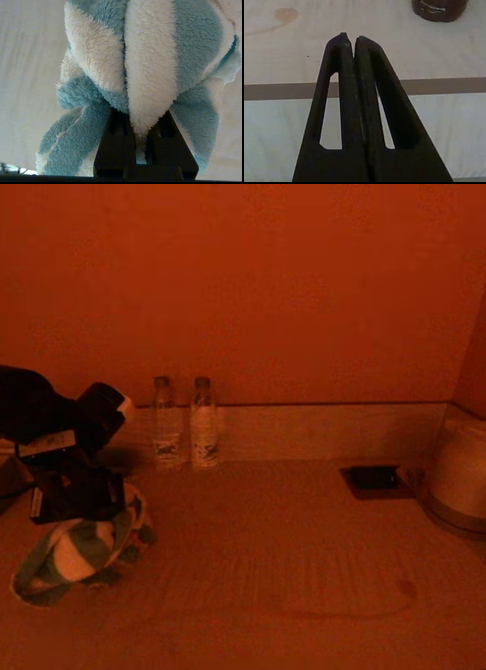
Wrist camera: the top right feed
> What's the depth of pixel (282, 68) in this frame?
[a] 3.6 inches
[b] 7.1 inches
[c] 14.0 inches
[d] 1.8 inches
c
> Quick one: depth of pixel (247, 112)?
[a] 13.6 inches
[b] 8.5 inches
a
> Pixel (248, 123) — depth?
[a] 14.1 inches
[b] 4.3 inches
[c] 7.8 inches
a
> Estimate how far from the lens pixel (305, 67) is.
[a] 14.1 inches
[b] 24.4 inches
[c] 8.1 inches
a
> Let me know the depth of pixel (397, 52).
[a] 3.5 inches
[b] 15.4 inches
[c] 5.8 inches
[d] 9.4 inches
b
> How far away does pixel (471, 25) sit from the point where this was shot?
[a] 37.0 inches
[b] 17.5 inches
b
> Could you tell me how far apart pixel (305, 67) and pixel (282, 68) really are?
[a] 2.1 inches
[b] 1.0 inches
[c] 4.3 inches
b
